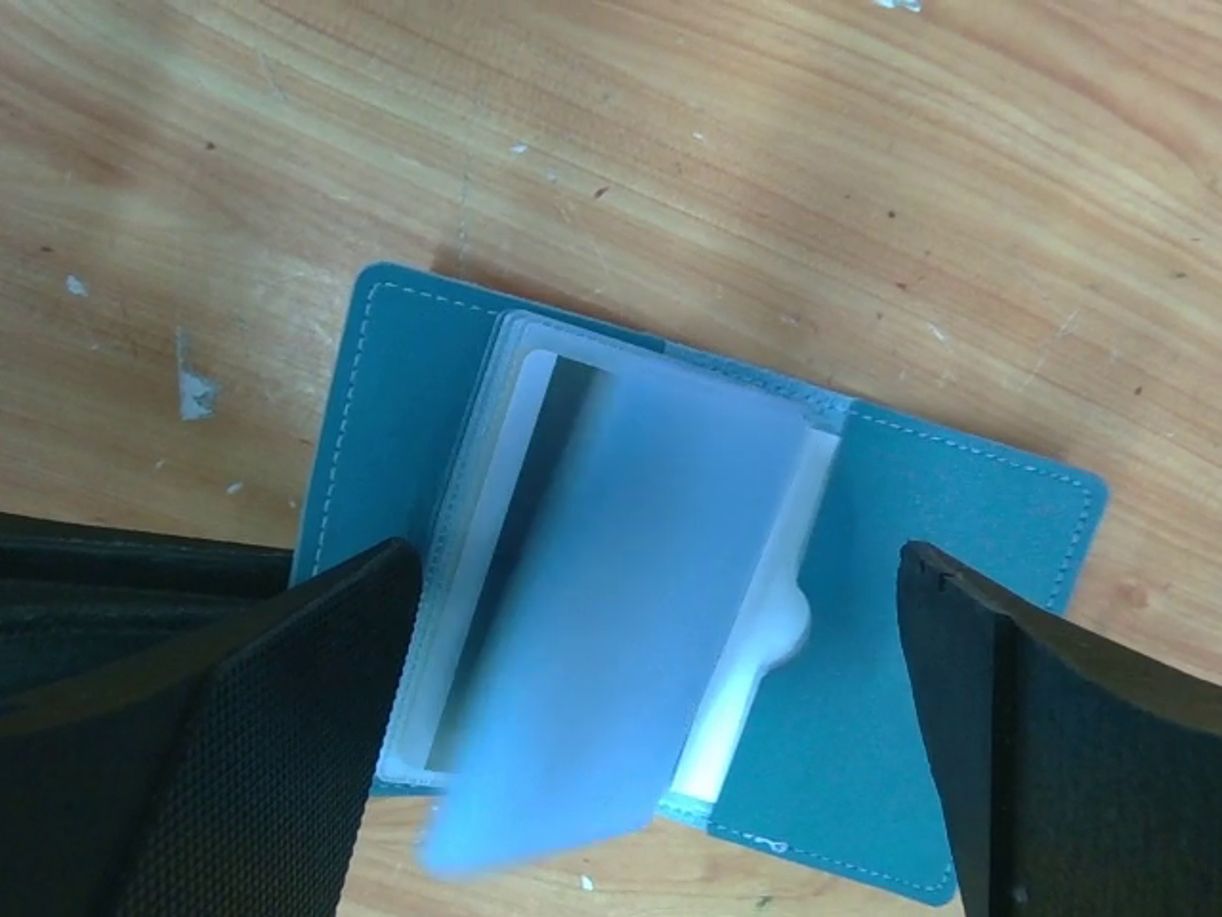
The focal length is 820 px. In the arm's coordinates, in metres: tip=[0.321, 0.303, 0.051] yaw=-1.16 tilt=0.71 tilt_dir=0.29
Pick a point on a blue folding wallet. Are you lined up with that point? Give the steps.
Blue folding wallet: pixel (820, 797)
Spot straight below the gripper: (658, 562)
Offset right in the picture ≈ 0.038 m
Offset up in the picture ≈ -0.063 m
Picture right, in the arm's axes = (cos(yaw), sin(yaw)) = (cos(-1.16), sin(-1.16)) = (0.399, -0.917)
Picture up, in the arm's axes = (-sin(yaw), cos(yaw)) = (0.917, 0.399)
Move = offset right × picture right + offset up × picture up = 0.038 × (0.399, -0.917) + (-0.063) × (0.917, 0.399) = (-0.043, -0.060) m
Goal = tip + move = (0.321, 0.303) + (-0.043, -0.060) = (0.278, 0.243) m
Distance to move = √((-0.043)² + (-0.060)²) = 0.074 m
Lined up (within 0.02 m)? 0.074 ≥ 0.02, so no
